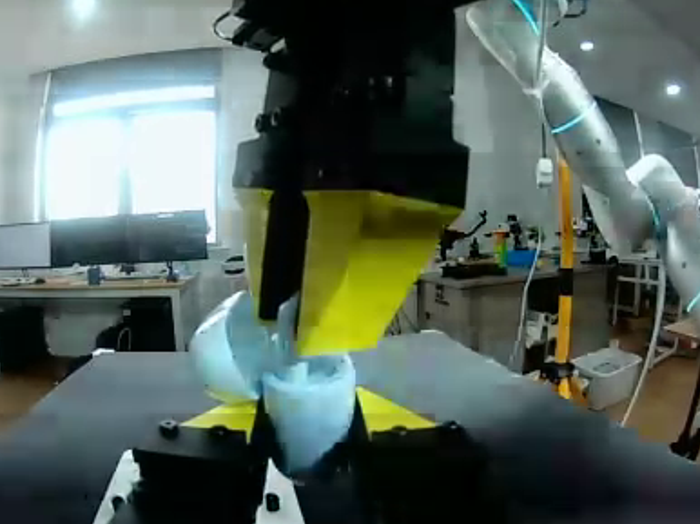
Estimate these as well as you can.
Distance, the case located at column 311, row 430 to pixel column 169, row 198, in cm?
287.8 centimeters
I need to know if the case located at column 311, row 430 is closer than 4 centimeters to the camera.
no
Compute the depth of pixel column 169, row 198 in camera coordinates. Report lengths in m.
2.588 meters
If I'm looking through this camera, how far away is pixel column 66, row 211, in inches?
93.2 inches
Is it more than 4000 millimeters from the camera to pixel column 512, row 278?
no
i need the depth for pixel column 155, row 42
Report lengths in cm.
225.4 centimeters
